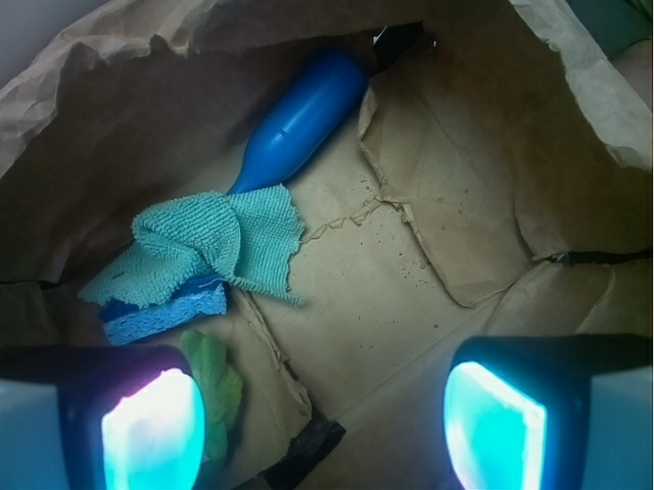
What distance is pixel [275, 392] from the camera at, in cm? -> about 19.4 cm
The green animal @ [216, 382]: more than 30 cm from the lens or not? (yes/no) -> no
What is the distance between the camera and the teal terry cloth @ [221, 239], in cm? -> about 17.6 cm
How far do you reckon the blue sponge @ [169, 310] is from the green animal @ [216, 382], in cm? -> about 4.6 cm
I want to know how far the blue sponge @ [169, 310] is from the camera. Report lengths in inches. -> about 6.8 in
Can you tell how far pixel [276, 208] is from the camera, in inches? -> about 7.5 in
